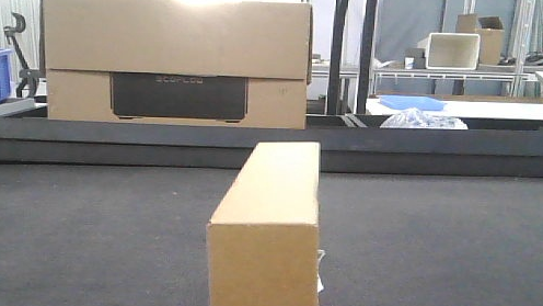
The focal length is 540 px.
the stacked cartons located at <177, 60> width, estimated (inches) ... 8.4
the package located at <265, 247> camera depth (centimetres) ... 26.1
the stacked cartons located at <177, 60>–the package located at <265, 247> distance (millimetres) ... 771
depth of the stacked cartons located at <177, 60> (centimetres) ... 96.3
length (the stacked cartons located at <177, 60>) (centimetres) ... 49.0
